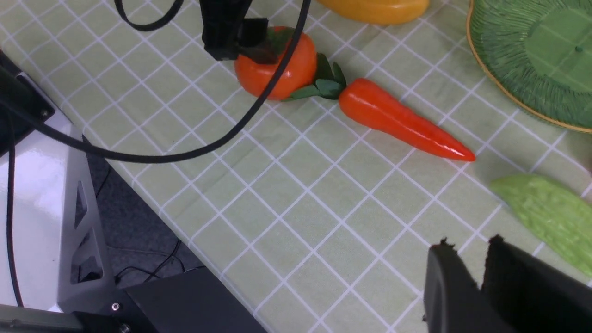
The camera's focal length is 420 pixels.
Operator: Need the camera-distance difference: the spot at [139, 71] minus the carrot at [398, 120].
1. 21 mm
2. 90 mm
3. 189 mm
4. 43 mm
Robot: 2. 90 mm
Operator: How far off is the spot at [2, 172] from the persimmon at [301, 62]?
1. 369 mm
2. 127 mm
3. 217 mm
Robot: 1. 369 mm
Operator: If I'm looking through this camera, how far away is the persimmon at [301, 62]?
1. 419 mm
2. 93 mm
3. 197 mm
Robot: 1. 419 mm
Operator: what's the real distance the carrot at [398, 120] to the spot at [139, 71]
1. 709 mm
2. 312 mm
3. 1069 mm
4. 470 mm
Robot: 2. 312 mm
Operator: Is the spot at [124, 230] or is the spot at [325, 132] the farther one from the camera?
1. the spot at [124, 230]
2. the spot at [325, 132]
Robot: 1. the spot at [124, 230]
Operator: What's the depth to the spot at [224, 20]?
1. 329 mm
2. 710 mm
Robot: 1. 329 mm
